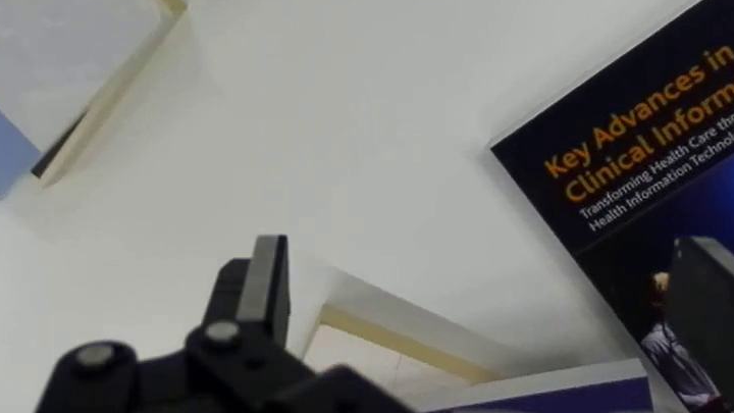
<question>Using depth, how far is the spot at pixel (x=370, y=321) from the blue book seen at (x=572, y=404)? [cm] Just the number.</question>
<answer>11.6</answer>
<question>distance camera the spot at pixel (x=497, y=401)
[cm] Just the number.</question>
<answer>37.4</answer>
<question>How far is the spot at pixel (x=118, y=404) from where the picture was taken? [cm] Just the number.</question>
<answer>9.7</answer>
